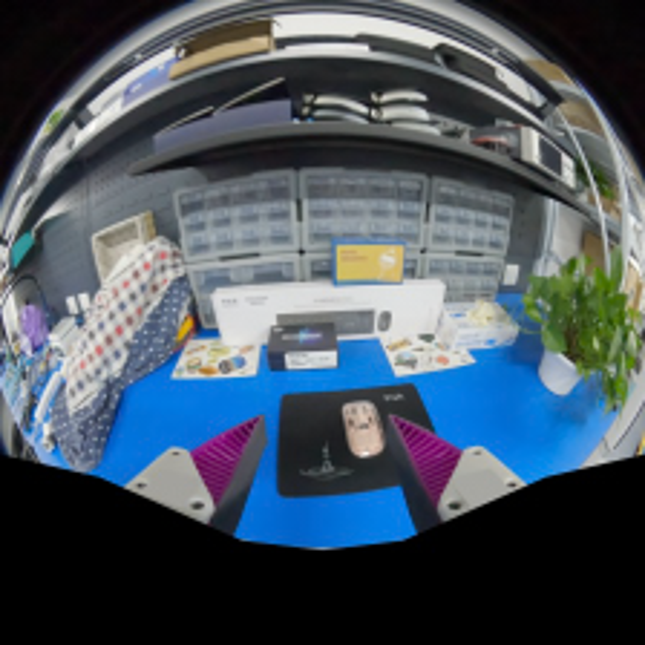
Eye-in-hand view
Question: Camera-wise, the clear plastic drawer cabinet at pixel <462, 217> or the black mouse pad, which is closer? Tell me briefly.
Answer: The black mouse pad, by the look of it.

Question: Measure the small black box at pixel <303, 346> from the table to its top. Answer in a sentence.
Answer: It stands 58 mm high.

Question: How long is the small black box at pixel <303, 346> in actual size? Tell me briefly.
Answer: Roughly 135 mm.

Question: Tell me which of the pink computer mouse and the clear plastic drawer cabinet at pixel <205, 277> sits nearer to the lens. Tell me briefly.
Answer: The pink computer mouse, by the look of it.

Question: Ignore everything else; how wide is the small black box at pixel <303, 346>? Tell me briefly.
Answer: Looks like 94 mm.

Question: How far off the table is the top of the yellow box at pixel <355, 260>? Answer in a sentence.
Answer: It reaches 233 mm.

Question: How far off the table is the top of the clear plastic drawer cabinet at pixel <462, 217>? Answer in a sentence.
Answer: Its top is 370 mm up.

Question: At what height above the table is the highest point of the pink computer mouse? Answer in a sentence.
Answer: It reaches 26 mm.

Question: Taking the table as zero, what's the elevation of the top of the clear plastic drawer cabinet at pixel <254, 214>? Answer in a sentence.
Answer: Its top is 375 mm up.

